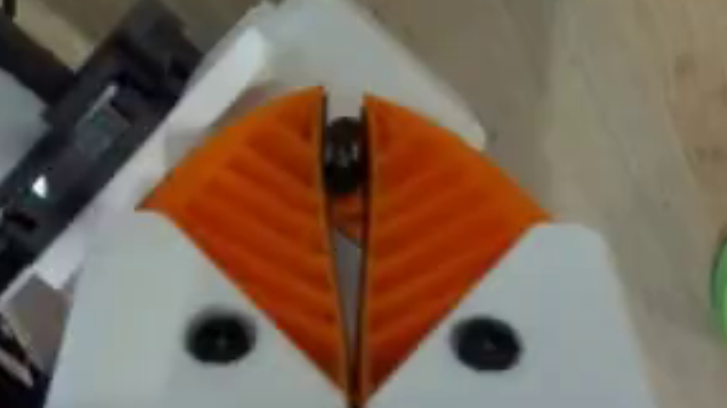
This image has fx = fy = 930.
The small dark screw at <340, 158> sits 0.179 metres from the camera.
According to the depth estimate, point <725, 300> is 0.397 metres from the camera.
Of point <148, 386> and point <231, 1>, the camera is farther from point <231, 1>.
